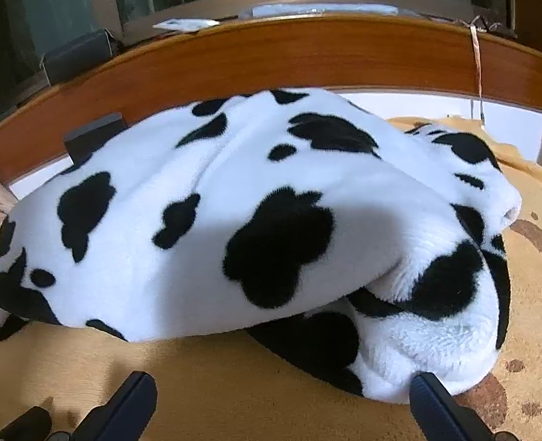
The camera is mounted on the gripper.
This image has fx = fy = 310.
**Question:** Tell me whether the wooden headboard located at [279, 56] is closer to the camera than the surface at [458, 368].
A) No
B) Yes
**Answer:** A)

**Question:** i need the depth for the surface at [303, 291]
A) 106 mm
B) 55 mm
**Answer:** A)

**Question:** Out of the surface at [186, 145] and the surface at [220, 234], which one is the farther away?
A) the surface at [220, 234]
B) the surface at [186, 145]
**Answer:** B)

**Question:** For this image, is the camera closer to the surface at [246, 392] or not, when compared with the surface at [443, 45]?
A) No
B) Yes
**Answer:** B)

**Question:** Please report the distance between the lens and the surface at [368, 372].
A) 109 mm
B) 72 mm
**Answer:** A)

**Question:** need distance the wooden headboard located at [279, 56] to the surface at [443, 45]
A) 486 mm
B) 231 mm
C) 706 mm
D) 335 mm
**Answer:** B)

**Question:** Straight-line distance, the surface at [220, 234] to the surface at [303, 291]?
A) 25 mm
B) 12 mm
C) 53 mm
**Answer:** C)

